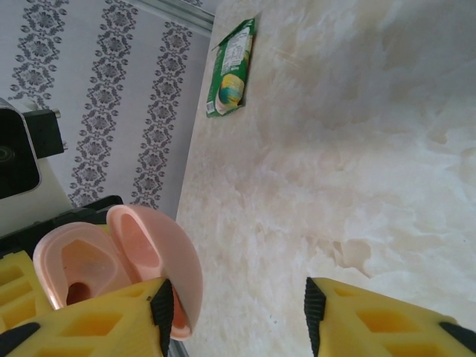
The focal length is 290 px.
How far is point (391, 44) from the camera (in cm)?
24.1
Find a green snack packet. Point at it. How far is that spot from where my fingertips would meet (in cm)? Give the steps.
Where the fingertips would meet: pixel (240, 292), depth: about 9.3 cm
Green snack packet: pixel (232, 67), depth: about 47.9 cm
Ahead = object depth - fingertip depth = 47.9 - 9.3 = 38.6 cm
Right of the fingertips: about -1.0 cm
Down from the fingertips: about -22.3 cm
Distance = sqrt(ahead^2 + right^2 + down^2) = sqrt(38.6^2 + (-1.0)^2 + (-22.3)^2) = 44.6 cm
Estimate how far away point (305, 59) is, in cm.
34.5
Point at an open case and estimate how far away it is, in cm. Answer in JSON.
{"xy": [120, 256], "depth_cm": 10.3}
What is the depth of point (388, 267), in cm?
21.3
